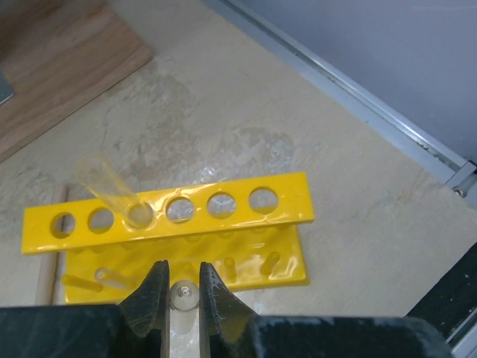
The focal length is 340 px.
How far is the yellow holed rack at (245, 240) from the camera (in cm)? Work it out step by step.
Actual size ≈ 23.8 cm
Edges: (23, 253), (296, 229)
Apparent size = √((296 - 23)² + (253 - 229)²) = 274 px
Depth = focal length · actual size / apparent size = 340 · 23.8 / 274 = 29.5 cm
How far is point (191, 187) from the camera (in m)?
0.269
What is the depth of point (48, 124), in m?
0.412
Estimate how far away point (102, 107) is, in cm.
42.2
